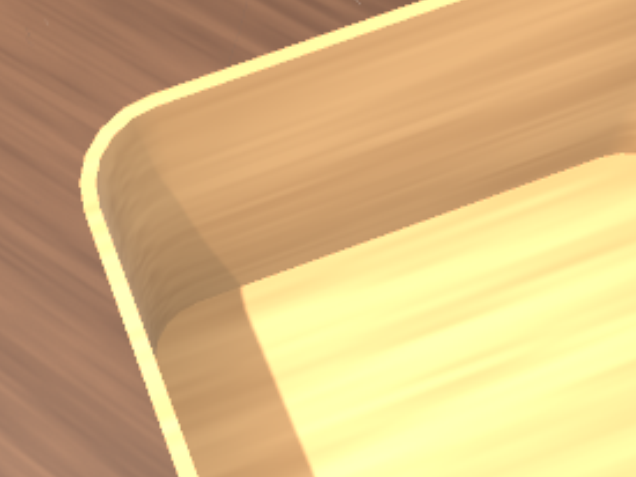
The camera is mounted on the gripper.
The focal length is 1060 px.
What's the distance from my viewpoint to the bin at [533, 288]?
~9.8 in
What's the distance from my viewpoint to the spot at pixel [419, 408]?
~9.3 in
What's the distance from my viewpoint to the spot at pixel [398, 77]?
~7.9 in
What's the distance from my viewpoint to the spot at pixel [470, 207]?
~10.2 in
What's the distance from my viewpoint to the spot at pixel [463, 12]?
~7.5 in
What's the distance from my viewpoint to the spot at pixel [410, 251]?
~10.0 in
